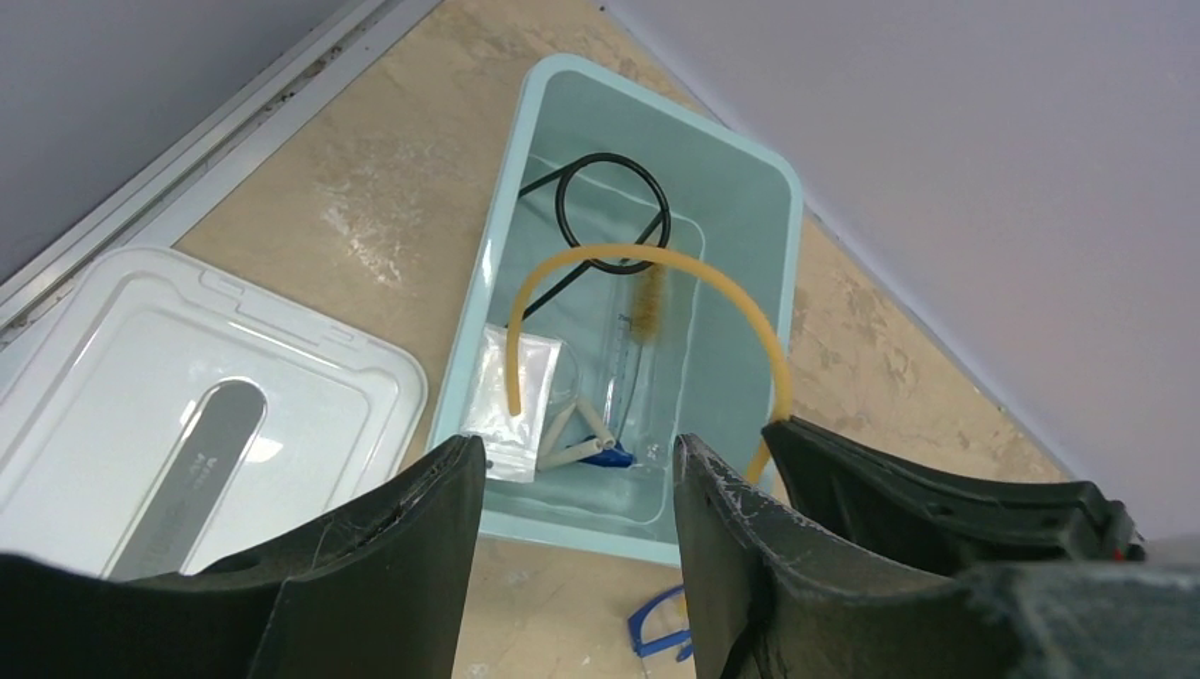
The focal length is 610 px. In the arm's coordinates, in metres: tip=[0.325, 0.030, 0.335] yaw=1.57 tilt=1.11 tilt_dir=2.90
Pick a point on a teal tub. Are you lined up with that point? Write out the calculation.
Teal tub: at (756, 211)
Going straight down, the gripper lands at: (401, 471)
Error right in the picture ≈ 0.231 m
Error up in the picture ≈ 0.195 m
Picture right, in the arm's axes = (cos(yaw), sin(yaw)) = (cos(1.57), sin(1.57)) = (0.001, 1.000)
Picture up, in the arm's axes = (-sin(yaw), cos(yaw)) = (-1.000, 0.001)
Move = error right × picture right + error up × picture up = 0.231 × (0.001, 1.000) + 0.195 × (-1.000, 0.001) = (-0.195, 0.231) m
New position = tip + move = (0.325, 0.030) + (-0.195, 0.231) = (0.130, 0.261) m
Distance to move = √((-0.195)² + 0.231²) = 0.302 m
Lined up (within 0.02 m)? 0.302 ≥ 0.02, so no
